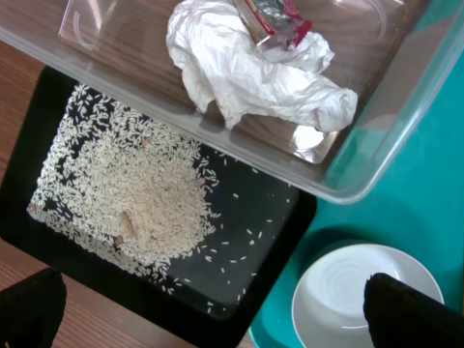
* **closest to end effector among the black tray at pixel 217,329 and the white tissue at pixel 268,82:** The white tissue
* **the white bowl at pixel 330,324 offset from the jaw tips along pointing direction:** 5.6 inches
* **lateral move to align with the white bowl at pixel 330,324:** Right by 4.4 inches
* **Vertical gripper aim correction toward the white bowl at pixel 330,324 (wrist cam):** Down
